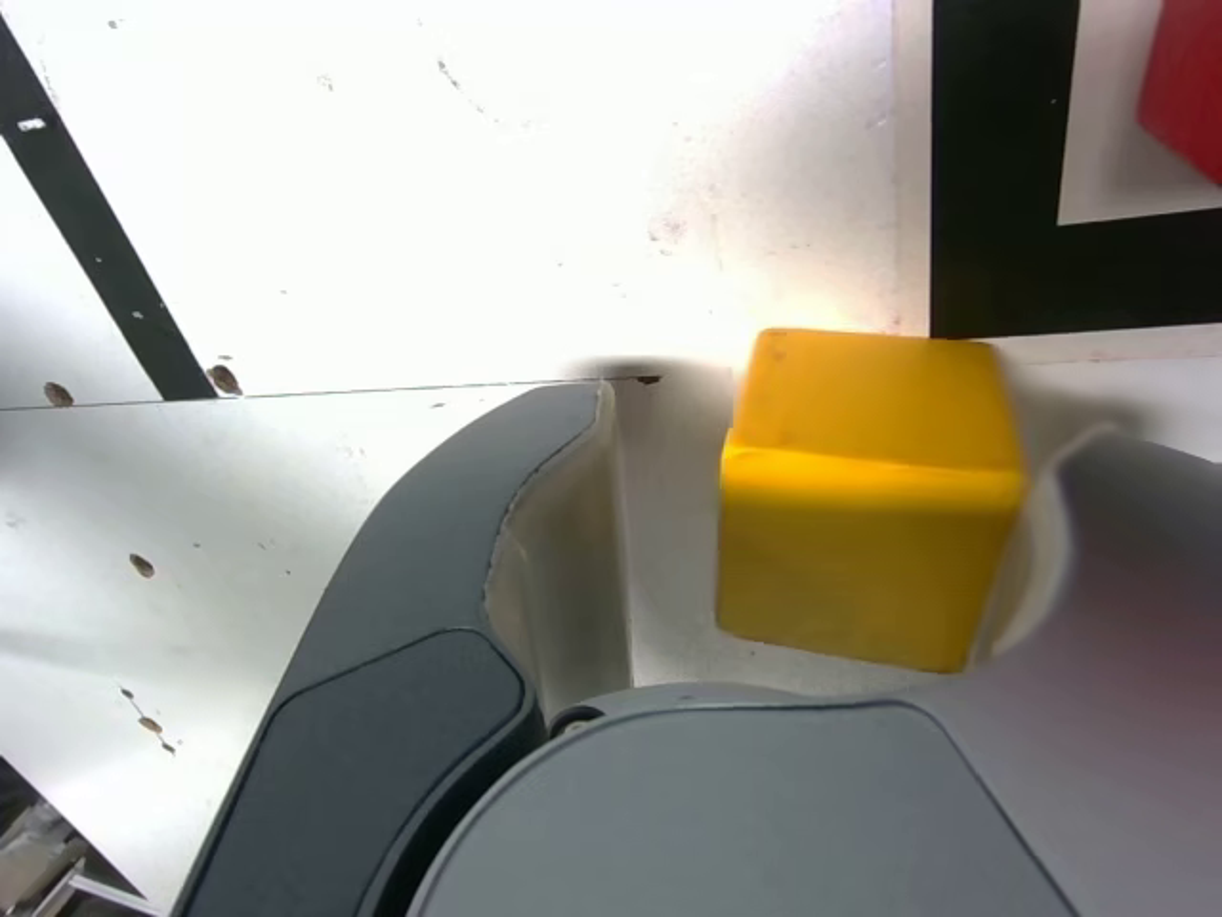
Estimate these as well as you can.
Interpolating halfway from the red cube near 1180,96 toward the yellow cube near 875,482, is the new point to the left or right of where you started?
left
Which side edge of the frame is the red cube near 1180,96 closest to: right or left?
right
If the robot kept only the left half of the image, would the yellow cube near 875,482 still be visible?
no
